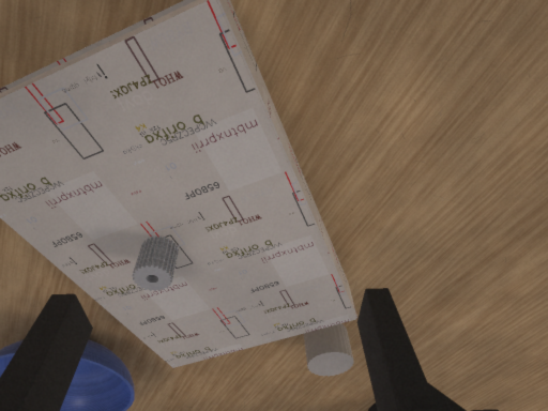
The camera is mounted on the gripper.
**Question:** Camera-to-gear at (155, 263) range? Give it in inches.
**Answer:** Estimated at 8.0 inches.

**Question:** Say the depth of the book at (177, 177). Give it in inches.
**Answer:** The depth is 7.6 inches.

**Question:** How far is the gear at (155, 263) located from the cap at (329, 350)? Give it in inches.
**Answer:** Estimated: 7.3 inches.

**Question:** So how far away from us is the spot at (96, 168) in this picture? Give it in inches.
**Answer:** The depth is 7.4 inches.

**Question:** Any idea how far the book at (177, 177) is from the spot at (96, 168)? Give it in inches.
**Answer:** It comes to 1.6 inches.

